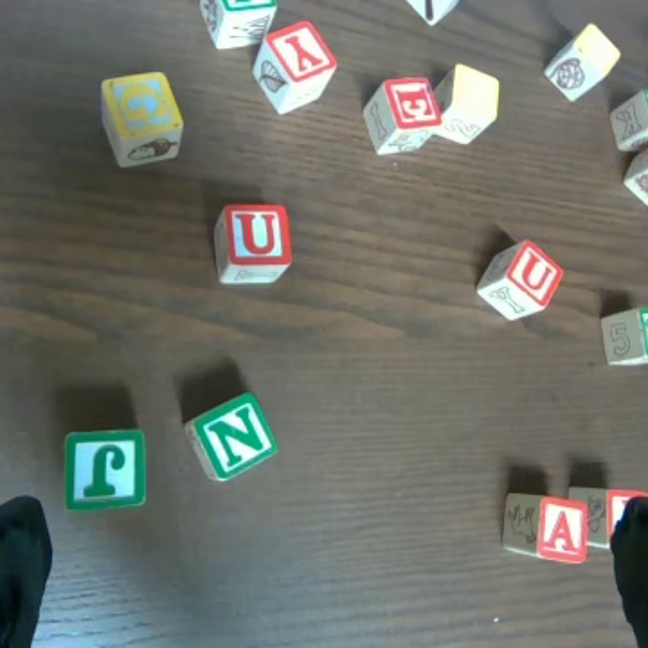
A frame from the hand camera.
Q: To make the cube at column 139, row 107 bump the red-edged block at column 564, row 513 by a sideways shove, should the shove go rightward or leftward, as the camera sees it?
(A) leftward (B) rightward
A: B
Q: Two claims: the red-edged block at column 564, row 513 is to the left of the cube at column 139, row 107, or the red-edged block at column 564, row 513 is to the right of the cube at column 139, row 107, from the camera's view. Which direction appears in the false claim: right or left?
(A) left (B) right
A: A
